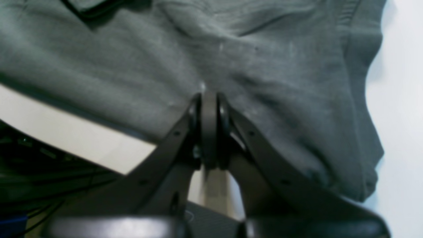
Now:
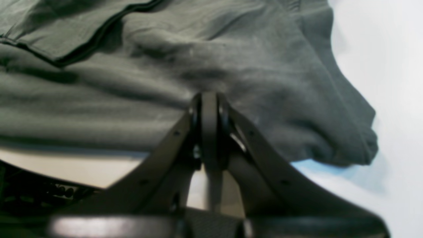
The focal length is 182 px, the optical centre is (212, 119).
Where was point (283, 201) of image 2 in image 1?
on the gripper
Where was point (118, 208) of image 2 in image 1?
on the gripper
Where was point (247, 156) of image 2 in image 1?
on the gripper
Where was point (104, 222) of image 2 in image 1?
on the gripper
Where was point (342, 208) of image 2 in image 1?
on the gripper
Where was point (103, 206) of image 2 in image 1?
on the gripper
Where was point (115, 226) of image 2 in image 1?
on the gripper
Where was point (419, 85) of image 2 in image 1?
out of view
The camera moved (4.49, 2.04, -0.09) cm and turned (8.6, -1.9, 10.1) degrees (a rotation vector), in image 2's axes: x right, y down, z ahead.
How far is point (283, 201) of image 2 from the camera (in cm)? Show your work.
In image 1: it moves with the camera, so can't triangulate
Depth ≈ 5.1 cm
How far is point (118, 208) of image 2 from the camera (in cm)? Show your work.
In image 1: it moves with the camera, so can't triangulate
Depth ≈ 4.7 cm
